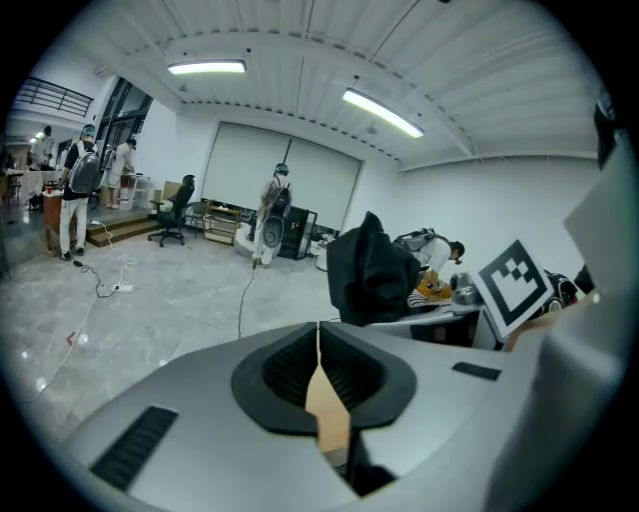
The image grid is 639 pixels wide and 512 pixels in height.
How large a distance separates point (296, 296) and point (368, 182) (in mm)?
3019

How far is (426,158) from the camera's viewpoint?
236.4 cm

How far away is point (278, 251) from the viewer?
282.4 centimetres

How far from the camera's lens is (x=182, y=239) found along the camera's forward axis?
6.848 feet

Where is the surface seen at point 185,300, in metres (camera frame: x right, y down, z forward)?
(-1.220, 0.446, 1.096)

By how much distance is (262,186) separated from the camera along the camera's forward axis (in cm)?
306.1

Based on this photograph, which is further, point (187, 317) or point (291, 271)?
point (291, 271)

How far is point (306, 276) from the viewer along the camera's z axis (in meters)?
2.455

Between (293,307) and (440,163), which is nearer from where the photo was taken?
(293,307)

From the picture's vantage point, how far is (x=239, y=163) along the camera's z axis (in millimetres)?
2812

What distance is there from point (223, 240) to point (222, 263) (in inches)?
35.79

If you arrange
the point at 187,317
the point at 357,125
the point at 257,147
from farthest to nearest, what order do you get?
1. the point at 257,147
2. the point at 357,125
3. the point at 187,317

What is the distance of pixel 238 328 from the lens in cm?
108.4

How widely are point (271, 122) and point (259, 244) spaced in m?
2.625

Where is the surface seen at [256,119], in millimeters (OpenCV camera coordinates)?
(-1301, -2816, 2457)

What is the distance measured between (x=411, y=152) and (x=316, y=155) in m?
2.097

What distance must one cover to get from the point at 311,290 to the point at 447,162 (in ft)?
10.431

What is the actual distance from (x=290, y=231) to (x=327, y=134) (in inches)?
90.18

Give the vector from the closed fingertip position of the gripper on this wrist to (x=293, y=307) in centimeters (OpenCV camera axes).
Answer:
(-27.8, 55.6, 148.5)

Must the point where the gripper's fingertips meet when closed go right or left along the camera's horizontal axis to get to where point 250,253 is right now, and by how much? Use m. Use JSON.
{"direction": "left", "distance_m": 1.149}

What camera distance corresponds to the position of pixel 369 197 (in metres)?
3.384

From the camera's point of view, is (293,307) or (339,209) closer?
(293,307)

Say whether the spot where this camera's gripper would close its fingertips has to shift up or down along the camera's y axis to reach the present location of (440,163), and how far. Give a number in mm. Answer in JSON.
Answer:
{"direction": "up", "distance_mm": 1666}

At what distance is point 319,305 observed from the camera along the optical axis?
5.846ft

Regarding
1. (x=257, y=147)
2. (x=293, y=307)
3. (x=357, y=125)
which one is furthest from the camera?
(x=257, y=147)

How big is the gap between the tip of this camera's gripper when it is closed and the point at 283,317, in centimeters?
145.9

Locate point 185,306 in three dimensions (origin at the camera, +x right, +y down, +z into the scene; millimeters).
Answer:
(-1165, 479, 1037)
